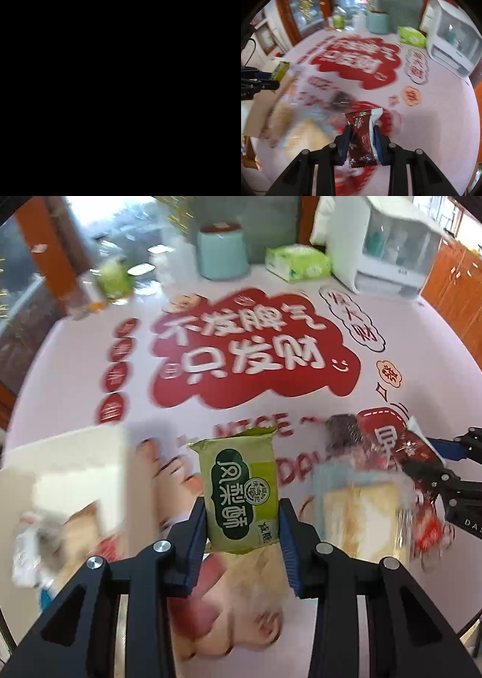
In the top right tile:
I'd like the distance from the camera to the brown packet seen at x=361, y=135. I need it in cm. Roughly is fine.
About 10 cm.
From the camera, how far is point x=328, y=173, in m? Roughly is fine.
About 0.04 m.
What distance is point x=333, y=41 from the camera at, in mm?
About 352 mm.
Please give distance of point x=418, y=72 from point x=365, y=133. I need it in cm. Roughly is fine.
About 25 cm.
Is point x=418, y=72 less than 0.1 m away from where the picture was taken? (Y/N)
N.
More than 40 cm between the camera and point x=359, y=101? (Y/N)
N.
